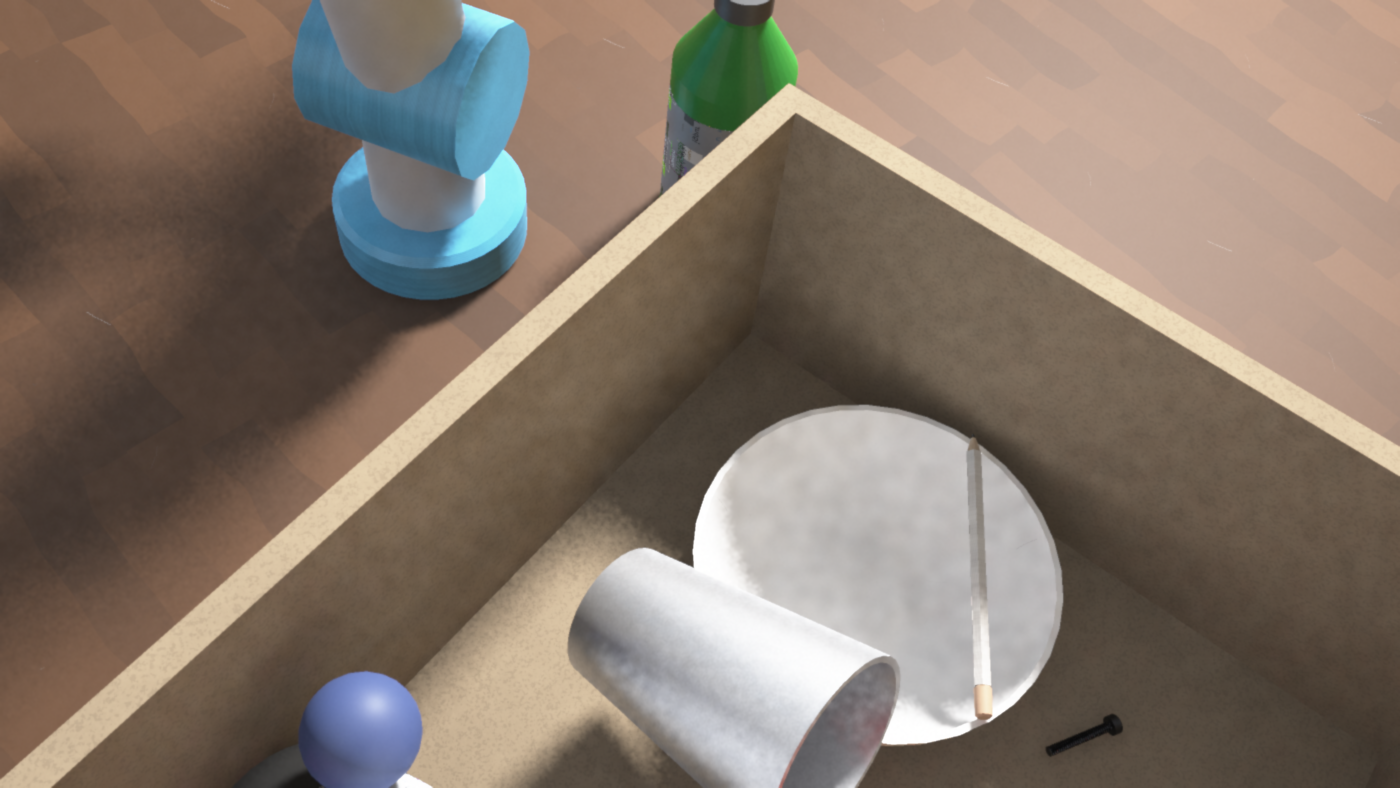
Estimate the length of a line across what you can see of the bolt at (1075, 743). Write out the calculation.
True span ≈ 3.8 cm
Edge pixels: (1050, 756), (1120, 721)
Span in pixels = √((1120 − 1050)² + (756 − 721)²) = 78 px
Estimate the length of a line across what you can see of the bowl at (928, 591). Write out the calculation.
True span ≈ 17.0 cm
Edge pixels: (760, 432), (1028, 686)
Span in pixels = √((1028 − 760)² + (686 − 432)²) = 369 px
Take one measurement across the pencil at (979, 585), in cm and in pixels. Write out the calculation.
True span ≈ 13.4 cm
Edge pixels: (975, 438), (983, 719)
Span in pixels = √((983 − 975)² + (719 − 438)²) = 281 px
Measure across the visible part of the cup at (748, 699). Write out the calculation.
True span ≈ 13.4 cm
Edge pixels: (572, 621), (874, 756)
Span in pixels = √((874 − 572)² + (756 − 621)²) = 331 px
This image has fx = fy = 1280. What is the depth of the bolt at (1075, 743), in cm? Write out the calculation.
Distance from the camera = focal length × true span ÷ span in pixels = 1280 × 3.8 ÷ 78 = 62.4 cm
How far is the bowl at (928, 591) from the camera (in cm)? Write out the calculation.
Distance from the camera = focal length × true span ÷ span in pixels = 1280 × 17.0 ÷ 369 = 59.0 cm
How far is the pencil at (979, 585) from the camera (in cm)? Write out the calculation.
Distance from the camera = focal length × true span ÷ span in pixels = 1280 × 13.4 ÷ 281 = 61.0 cm
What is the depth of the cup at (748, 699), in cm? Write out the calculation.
Distance from the camera = focal length × true span ÷ span in pixels = 1280 × 13.4 ÷ 331 = 51.8 cm
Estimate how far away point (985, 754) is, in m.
0.591
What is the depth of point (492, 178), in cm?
71.8
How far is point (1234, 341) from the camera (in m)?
0.745
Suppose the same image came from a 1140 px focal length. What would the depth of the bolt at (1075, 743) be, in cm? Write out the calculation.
Distance from the camera = focal length × true span ÷ span in pixels = 1140 × 3.8 ÷ 78 = 55.5 cm
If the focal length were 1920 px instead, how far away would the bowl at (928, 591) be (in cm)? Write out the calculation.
Distance from the camera = focal length × true span ÷ span in pixels = 1920 × 17.0 ÷ 369 = 88.5 cm
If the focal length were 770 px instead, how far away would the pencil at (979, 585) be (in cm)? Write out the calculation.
Distance from the camera = focal length × true span ÷ span in pixels = 770 × 13.4 ÷ 281 = 36.7 cm
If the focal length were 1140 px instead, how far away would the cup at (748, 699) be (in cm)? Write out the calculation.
Distance from the camera = focal length × true span ÷ span in pixels = 1140 × 13.4 ÷ 331 = 46.2 cm
